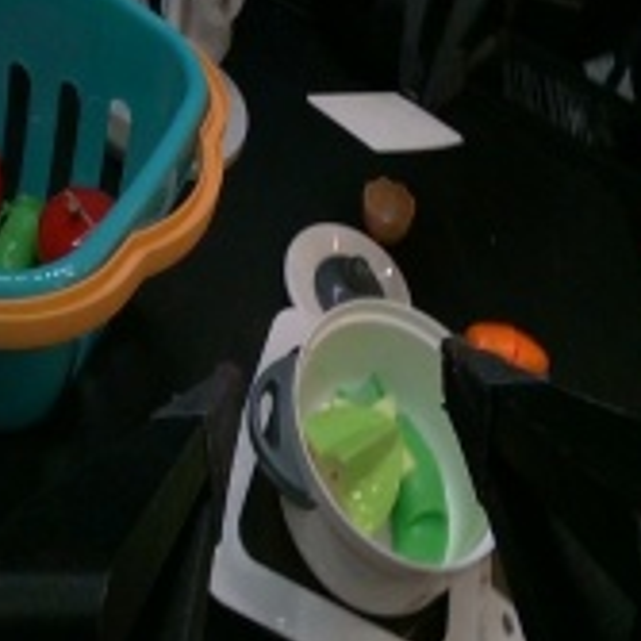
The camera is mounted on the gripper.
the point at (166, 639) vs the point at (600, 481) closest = The point at (600, 481)
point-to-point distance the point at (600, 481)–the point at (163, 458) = 7cm
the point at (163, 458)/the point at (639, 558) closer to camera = The point at (639, 558)
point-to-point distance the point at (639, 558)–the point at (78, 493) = 8cm
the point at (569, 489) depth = 9cm
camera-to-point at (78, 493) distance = 9cm
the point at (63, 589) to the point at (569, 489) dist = 7cm
